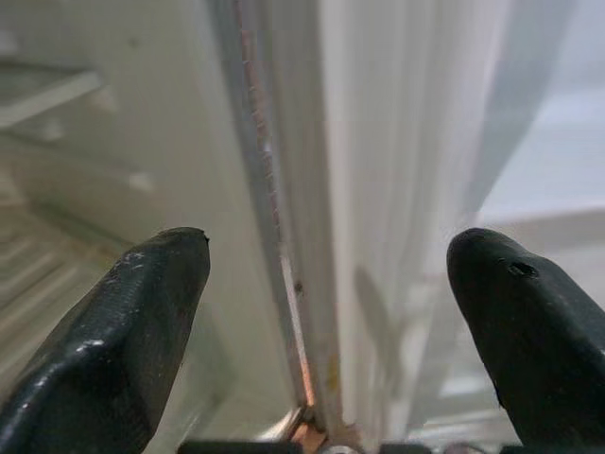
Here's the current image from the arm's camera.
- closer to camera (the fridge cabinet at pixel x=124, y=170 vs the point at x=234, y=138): the point at x=234, y=138
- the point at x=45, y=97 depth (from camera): 0.24 m
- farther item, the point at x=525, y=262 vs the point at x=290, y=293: the point at x=290, y=293
